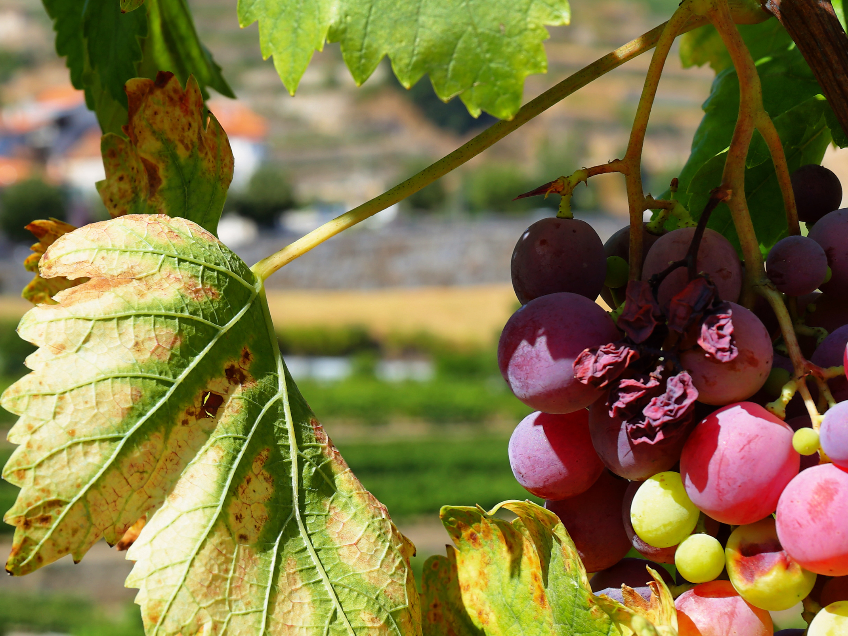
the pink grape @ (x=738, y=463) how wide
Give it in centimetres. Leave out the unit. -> 1.9
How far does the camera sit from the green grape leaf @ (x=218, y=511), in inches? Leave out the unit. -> 11.3
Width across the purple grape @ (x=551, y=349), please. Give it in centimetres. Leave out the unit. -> 1.8
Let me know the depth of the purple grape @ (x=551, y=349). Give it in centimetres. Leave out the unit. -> 29.6
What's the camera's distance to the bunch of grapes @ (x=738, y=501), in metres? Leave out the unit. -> 0.289
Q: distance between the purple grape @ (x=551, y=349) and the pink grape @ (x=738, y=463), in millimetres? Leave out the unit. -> 34
